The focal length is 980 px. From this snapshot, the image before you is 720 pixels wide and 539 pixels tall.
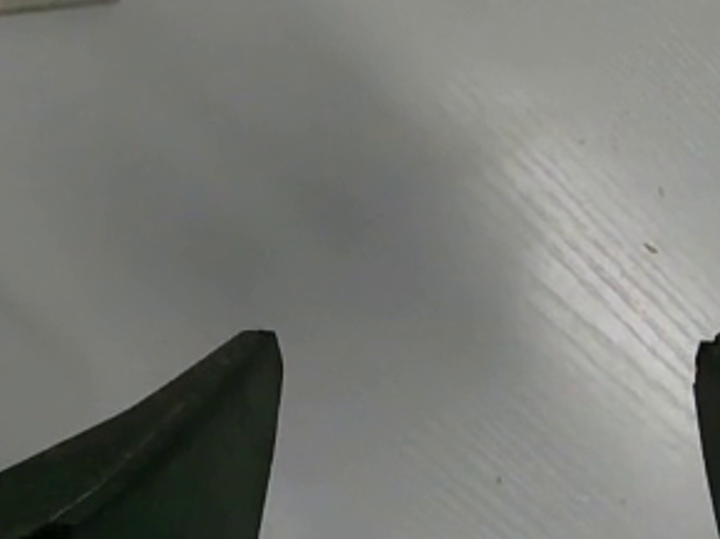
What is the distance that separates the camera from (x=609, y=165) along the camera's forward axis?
1.012 ft

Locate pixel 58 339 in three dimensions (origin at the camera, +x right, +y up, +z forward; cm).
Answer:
(-9.4, -2.2, 32.9)

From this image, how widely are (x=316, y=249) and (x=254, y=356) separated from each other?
0.180 metres

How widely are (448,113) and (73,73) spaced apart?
11.9 centimetres

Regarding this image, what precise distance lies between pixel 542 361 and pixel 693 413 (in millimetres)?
53

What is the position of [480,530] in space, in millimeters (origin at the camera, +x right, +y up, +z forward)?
(40, -85, 322)

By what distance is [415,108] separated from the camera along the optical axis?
31.2cm

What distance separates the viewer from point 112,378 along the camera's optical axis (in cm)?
32.8

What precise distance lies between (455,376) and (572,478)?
5.1 centimetres

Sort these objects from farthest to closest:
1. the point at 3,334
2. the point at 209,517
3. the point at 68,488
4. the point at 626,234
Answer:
the point at 3,334 > the point at 626,234 > the point at 209,517 > the point at 68,488

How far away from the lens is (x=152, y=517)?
100mm

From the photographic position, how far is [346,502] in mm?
326

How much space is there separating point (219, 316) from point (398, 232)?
6.3 centimetres

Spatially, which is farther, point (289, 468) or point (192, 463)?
point (289, 468)

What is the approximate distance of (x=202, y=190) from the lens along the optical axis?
1.051 ft

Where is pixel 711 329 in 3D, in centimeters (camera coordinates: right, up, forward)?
(11.5, -2.0, 31.0)

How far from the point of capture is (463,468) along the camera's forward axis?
0.321 meters

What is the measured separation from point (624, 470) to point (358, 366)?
94 millimetres

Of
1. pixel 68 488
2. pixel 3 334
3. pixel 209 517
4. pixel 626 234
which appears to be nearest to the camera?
pixel 68 488

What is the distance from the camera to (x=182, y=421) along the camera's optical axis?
0.111 m

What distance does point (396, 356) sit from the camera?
32.0cm

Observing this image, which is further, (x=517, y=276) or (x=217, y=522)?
(x=517, y=276)
